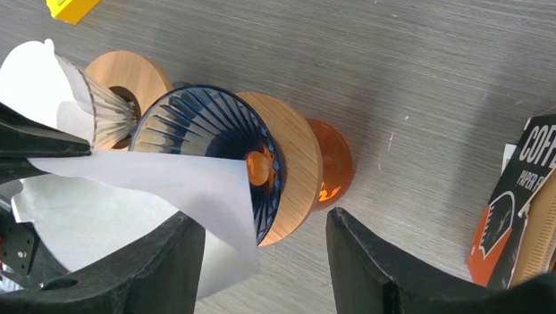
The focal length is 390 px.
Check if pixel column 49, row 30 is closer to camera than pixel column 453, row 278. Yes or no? No
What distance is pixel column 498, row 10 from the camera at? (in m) 0.315
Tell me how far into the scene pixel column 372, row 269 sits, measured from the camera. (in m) 0.083
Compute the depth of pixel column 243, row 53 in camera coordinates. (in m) 0.402
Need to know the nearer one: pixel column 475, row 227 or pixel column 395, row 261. pixel column 395, row 261
